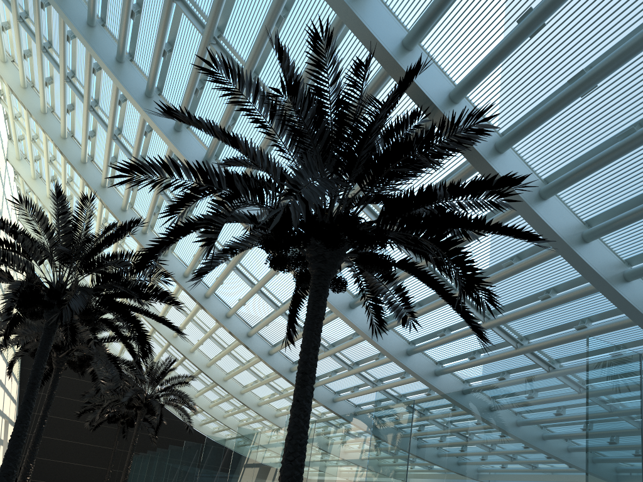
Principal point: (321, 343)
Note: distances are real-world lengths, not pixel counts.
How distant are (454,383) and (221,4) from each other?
987cm

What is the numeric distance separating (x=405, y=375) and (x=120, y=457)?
24.0 m

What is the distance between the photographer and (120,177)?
6010mm

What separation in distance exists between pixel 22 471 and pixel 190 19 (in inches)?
478

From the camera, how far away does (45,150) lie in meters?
19.4

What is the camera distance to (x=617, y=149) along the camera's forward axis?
6.90 metres

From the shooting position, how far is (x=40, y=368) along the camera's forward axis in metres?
10.5

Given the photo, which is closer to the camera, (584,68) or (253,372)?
(584,68)

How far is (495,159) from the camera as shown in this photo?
779 cm

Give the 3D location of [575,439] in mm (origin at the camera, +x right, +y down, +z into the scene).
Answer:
(1941, 740, 4185)

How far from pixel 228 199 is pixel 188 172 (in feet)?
4.17

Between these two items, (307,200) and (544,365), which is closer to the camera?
(307,200)

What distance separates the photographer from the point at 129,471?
75.4 ft

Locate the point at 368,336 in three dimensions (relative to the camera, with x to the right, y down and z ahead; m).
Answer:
(1.15, -0.15, 13.47)

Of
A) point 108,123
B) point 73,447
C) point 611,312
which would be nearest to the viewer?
point 611,312

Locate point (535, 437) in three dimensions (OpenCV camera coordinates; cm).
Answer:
(178, 79, 455)

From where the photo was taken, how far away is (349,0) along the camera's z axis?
727cm

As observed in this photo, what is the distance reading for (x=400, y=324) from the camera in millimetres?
12829

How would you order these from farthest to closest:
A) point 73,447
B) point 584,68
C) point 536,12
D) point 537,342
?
point 73,447
point 537,342
point 584,68
point 536,12

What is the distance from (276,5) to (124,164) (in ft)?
13.8

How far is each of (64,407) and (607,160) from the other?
32.7m

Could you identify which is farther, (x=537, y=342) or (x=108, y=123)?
(x=108, y=123)

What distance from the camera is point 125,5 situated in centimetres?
1079
